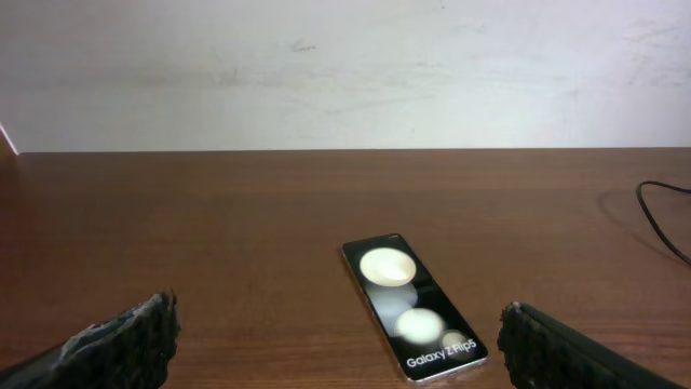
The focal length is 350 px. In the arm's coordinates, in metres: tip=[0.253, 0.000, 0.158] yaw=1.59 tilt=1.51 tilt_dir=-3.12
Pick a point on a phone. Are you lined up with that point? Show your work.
Phone: pixel (437, 347)
Where the gripper would land, going straight down: below the picture
Error right in the picture ~ 0.070 m
Error up in the picture ~ 0.115 m
Picture right, in the arm's axes = (cos(yaw), sin(yaw)) = (cos(1.59), sin(1.59)) = (-0.019, 1.000)
Picture up, in the arm's axes = (-sin(yaw), cos(yaw)) = (-1.000, -0.019)
Move = error right * picture right + error up * picture up = 0.070 * (-0.019, 1.000) + 0.115 * (-1.000, -0.019) = (-0.116, 0.068) m
Goal = tip + move = (0.253, 0.000) + (-0.116, 0.068) = (0.137, 0.068) m
Distance to move = sqrt((-0.116)**2 + 0.068**2) = 0.134 m
Lined up (within 0.02 m)? 0.134 >= 0.02, so no
